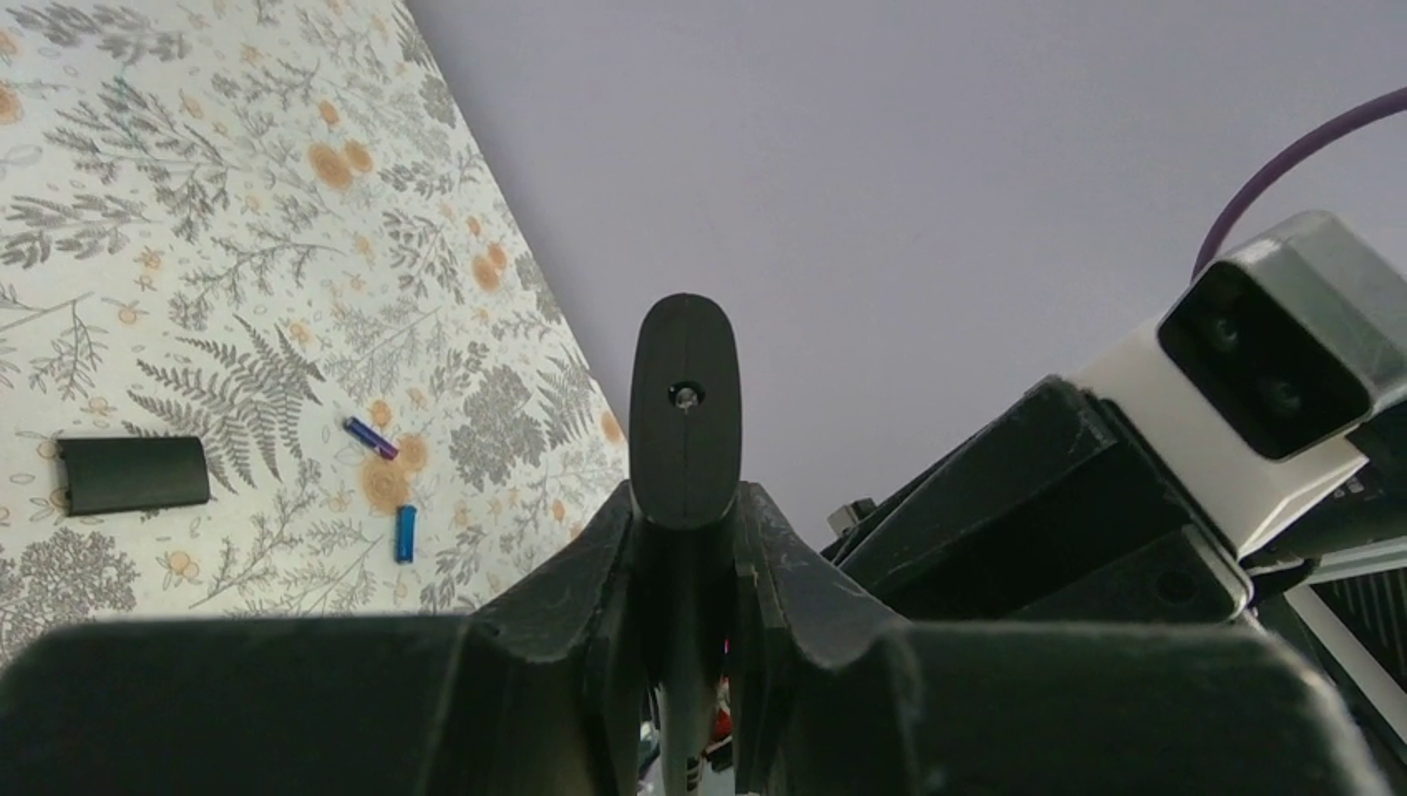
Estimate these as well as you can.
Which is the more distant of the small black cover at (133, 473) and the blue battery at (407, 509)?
blue battery
